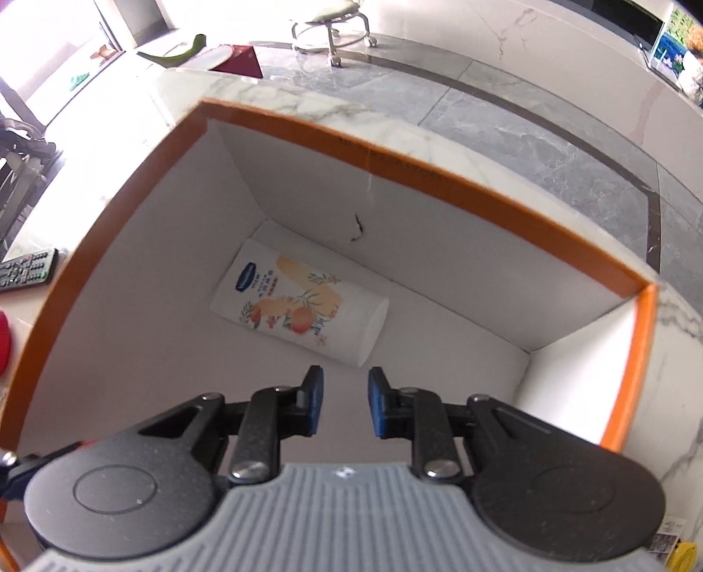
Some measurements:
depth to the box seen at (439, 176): 4.4 inches
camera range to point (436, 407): 3.3 inches
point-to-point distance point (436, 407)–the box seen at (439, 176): 3.1 inches
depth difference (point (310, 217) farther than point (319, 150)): 2.5 inches
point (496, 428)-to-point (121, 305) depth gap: 3.0 inches
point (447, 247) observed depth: 5.9 inches
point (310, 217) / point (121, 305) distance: 4.9 inches
